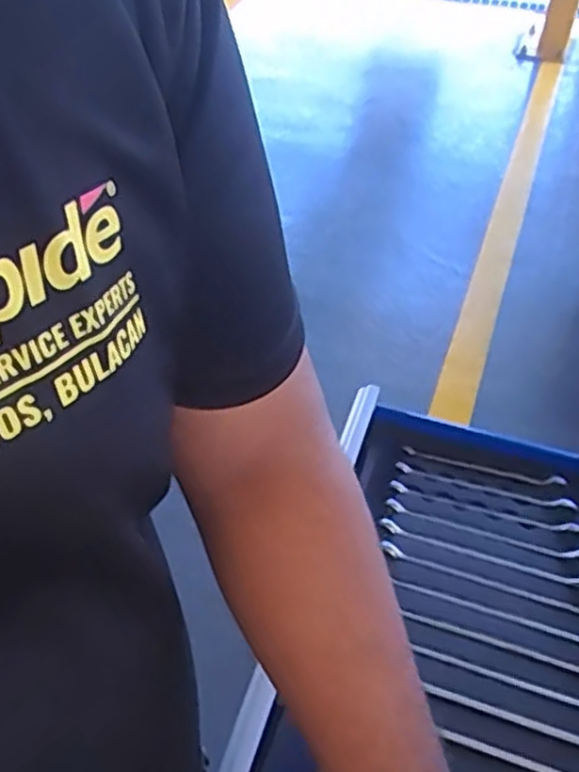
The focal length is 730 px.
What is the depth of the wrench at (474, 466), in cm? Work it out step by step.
Edge pixels: (406, 454), (567, 485)
Actual span parallel to the image plane: about 15.3 cm
Span in pixels = sqrt((567 - 406)^2 + (485 - 454)^2) = 164 px
Depth = focal length * actual span / span in pixels = 730 * 15.3 / 164 = 68.1 cm
